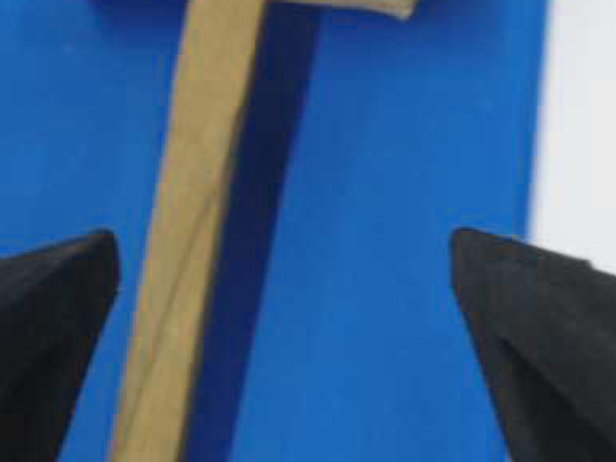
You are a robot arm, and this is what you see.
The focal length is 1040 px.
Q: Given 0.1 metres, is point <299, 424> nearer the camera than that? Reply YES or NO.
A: NO
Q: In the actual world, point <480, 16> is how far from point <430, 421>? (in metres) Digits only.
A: 0.135
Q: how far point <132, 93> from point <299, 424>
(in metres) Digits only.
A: 0.118
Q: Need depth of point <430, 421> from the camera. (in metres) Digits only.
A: 0.277
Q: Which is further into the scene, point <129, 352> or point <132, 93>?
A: point <132, 93>
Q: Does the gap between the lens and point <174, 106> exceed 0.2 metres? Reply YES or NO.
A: YES
